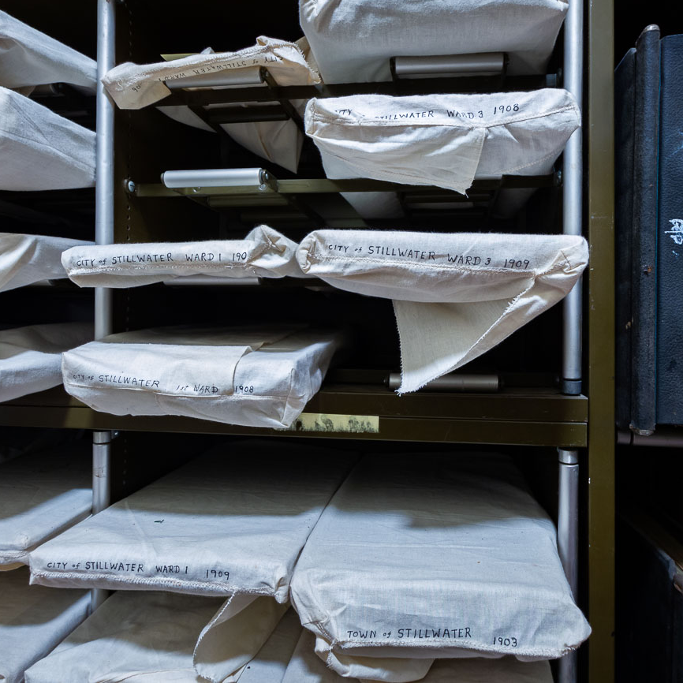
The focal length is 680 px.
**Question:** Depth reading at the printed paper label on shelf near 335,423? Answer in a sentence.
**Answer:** I'd say 856 mm.

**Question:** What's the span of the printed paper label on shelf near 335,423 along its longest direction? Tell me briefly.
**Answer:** 109 mm or so.

